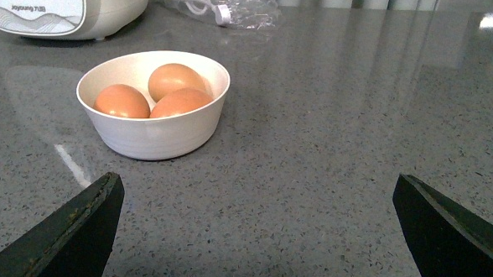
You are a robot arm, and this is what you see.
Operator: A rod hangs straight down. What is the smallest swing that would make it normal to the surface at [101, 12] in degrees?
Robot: ~80°
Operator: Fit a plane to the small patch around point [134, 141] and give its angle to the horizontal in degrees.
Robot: ~75°
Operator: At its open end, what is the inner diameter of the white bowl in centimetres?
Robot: ~11.0 cm
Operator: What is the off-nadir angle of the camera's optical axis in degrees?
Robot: ~53°
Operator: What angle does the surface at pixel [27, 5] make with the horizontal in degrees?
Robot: ~88°
